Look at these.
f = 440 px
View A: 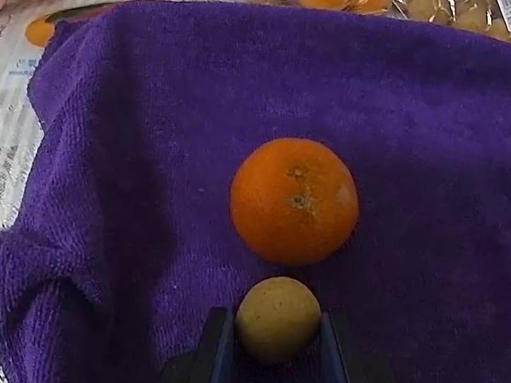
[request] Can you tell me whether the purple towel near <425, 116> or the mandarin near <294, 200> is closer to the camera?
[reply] The mandarin is the nearer one.
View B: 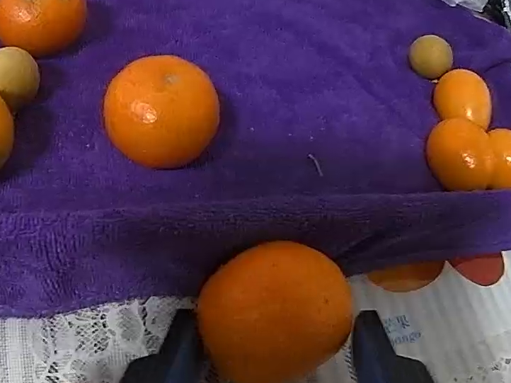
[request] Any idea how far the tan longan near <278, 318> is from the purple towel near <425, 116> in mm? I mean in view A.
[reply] Looks like 135mm.
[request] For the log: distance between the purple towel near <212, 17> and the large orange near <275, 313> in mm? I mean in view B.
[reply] Roughly 166mm in a straight line.
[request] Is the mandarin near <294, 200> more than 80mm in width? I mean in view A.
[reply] no
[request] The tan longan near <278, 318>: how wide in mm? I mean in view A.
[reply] Around 25mm across.
